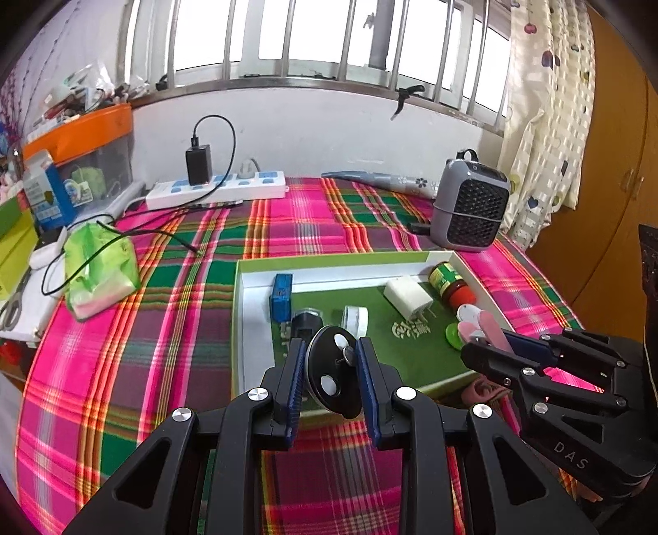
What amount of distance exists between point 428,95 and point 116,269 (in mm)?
792

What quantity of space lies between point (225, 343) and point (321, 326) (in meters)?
0.08

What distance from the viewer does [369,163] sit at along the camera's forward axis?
62.4 cm

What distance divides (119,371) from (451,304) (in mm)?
324

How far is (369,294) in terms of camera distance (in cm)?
25.3

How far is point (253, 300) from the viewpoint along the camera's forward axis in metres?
0.23

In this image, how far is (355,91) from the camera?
0.49m

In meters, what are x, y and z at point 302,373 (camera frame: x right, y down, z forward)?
(-0.011, 0.039, 0.101)

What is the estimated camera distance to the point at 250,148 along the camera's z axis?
535 millimetres

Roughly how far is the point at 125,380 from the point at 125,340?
0.143 feet

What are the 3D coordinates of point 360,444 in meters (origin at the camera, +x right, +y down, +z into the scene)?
(0.022, 0.112, 0.146)

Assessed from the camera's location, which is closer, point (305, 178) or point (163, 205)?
point (163, 205)

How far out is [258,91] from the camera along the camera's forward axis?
447 millimetres

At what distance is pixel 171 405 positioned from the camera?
0.477ft

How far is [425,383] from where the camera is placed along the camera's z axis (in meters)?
0.18

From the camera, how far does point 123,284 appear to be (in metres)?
0.20

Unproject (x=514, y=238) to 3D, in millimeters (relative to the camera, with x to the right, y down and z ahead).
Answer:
(761, -168, 823)

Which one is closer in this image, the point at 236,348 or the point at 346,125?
the point at 236,348

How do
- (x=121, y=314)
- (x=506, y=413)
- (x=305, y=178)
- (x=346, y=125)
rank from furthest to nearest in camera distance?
(x=346, y=125), (x=305, y=178), (x=121, y=314), (x=506, y=413)

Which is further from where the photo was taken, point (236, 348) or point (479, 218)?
point (479, 218)

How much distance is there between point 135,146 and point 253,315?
596 millimetres

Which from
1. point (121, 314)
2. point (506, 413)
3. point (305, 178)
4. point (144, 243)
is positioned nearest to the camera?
point (506, 413)

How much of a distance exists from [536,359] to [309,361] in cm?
13.8
